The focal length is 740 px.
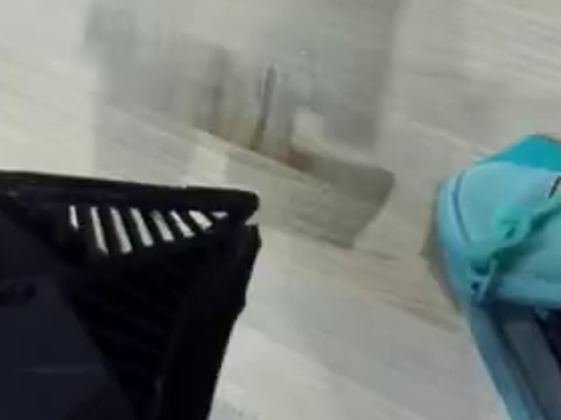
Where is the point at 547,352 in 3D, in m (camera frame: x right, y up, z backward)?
(0.101, -0.055, -0.270)

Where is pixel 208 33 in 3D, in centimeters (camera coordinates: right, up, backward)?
(-3.8, 9.7, -41.2)

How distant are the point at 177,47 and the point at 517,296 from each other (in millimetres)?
256

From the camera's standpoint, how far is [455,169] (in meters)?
0.345

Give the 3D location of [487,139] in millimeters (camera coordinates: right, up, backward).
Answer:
(97, 33, -336)

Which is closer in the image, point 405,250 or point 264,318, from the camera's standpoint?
point 405,250

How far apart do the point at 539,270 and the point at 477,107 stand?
0.386ft

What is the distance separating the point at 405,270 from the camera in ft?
1.189

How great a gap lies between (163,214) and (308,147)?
0.139 meters

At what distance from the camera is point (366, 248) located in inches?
14.65

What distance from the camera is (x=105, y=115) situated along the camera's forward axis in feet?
1.482

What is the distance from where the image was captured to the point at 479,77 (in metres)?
0.336

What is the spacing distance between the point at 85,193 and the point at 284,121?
160 mm

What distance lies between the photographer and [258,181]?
0.402m

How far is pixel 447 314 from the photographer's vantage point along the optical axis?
35.3 centimetres

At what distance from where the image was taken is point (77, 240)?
0.246 meters

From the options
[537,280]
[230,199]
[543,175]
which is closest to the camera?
[537,280]

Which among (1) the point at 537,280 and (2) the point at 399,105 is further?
(2) the point at 399,105

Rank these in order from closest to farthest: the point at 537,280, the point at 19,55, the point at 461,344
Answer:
the point at 537,280
the point at 461,344
the point at 19,55

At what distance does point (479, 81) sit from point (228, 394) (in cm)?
22.0

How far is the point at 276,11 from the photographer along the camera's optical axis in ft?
1.277

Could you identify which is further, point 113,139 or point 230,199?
point 113,139

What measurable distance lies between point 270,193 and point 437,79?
4.31 inches
